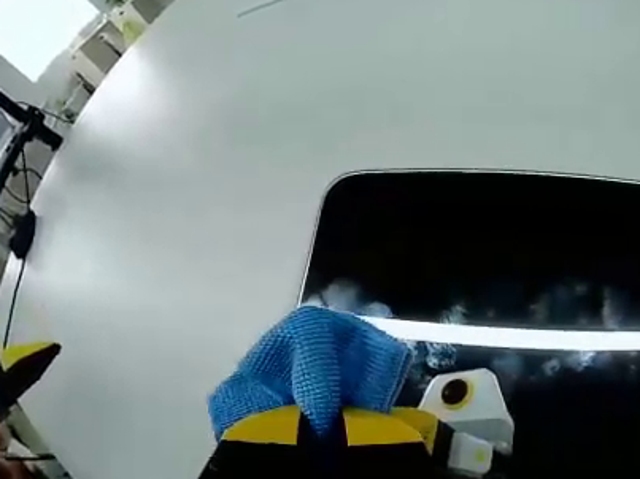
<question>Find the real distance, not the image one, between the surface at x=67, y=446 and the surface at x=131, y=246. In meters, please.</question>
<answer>0.193 meters</answer>
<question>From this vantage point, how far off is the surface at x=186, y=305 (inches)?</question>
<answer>7.6 inches</answer>
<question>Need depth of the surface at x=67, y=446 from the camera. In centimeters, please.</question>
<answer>18.3 centimeters</answer>
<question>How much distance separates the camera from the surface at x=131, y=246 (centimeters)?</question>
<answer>24.4 centimeters</answer>
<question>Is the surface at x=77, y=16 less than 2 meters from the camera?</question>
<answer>no</answer>
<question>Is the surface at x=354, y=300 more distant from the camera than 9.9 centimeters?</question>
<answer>yes</answer>
